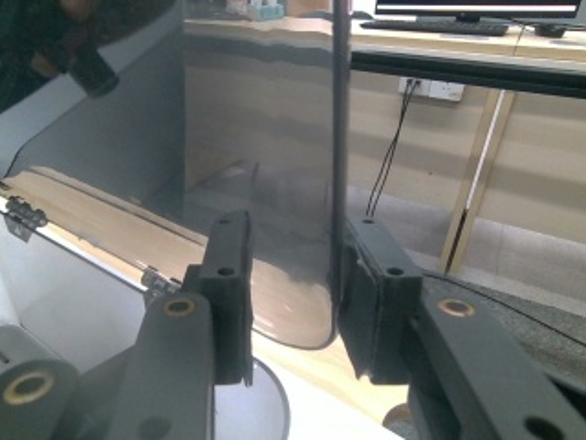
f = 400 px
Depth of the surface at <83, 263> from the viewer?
around 168 mm
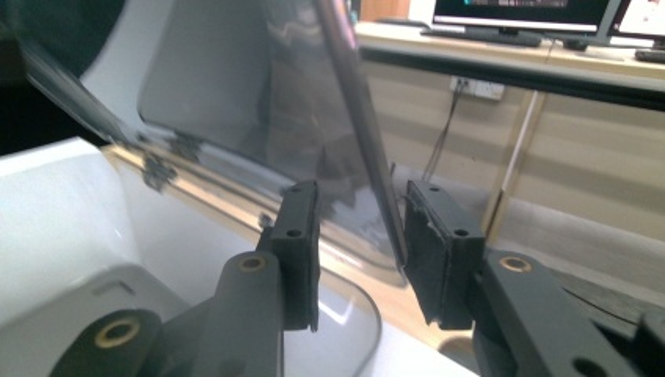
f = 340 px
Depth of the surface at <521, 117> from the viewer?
around 1115 mm
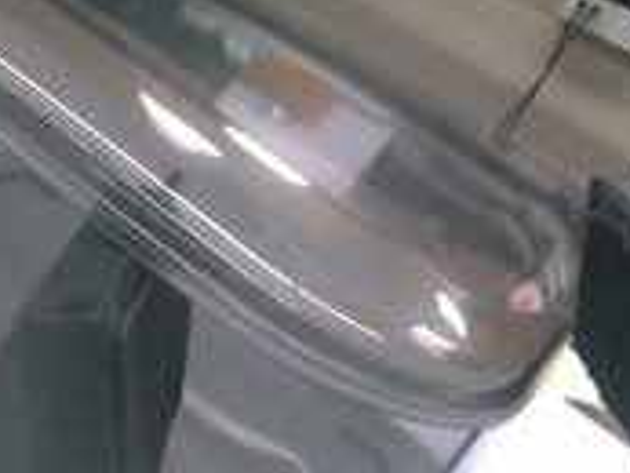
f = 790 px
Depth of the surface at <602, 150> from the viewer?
around 1364 mm
